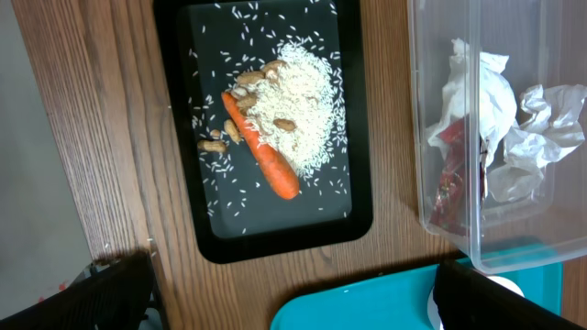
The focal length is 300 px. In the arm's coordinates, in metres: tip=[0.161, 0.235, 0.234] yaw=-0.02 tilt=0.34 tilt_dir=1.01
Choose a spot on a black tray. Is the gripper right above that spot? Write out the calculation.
Black tray: at (278, 225)
Where the gripper would land: (254, 161)
Offset right in the picture: about 0.028 m
Offset up in the picture: about -0.076 m
Picture right, in the arm's axes = (cos(yaw), sin(yaw)) = (cos(-0.02), sin(-0.02)) = (1.000, -0.020)
Picture up, in the arm's axes = (-sin(yaw), cos(yaw)) = (0.020, 1.000)
Move = offset right * picture right + offset up * picture up = 0.028 * (1.000, -0.020) + (-0.076) * (0.020, 1.000) = (0.026, -0.077) m
Target = tip + move = (0.161, 0.235) + (0.026, -0.077) = (0.187, 0.158) m
Length of the move = sqrt(0.026^2 + (-0.077)^2) = 0.081 m
Lined up (within 0.02 m)? 0.081 >= 0.02, so no
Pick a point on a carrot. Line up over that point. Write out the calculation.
Carrot: at (280, 175)
Where the gripper would land: (254, 161)
Offset right in the picture: about 0.026 m
Offset up in the picture: about -0.012 m
Picture right, in the arm's axes = (cos(yaw), sin(yaw)) = (cos(-0.02), sin(-0.02)) = (1.000, -0.020)
Picture up, in the arm's axes = (-sin(yaw), cos(yaw)) = (0.020, 1.000)
Move = offset right * picture right + offset up * picture up = 0.026 * (1.000, -0.020) + (-0.012) * (0.020, 1.000) = (0.026, -0.013) m
Target = tip + move = (0.161, 0.235) + (0.026, -0.013) = (0.187, 0.222) m
Length of the move = sqrt(0.026^2 + (-0.013)^2) = 0.029 m
Lined up already (within 0.02 m)? 0.029 >= 0.02, so no
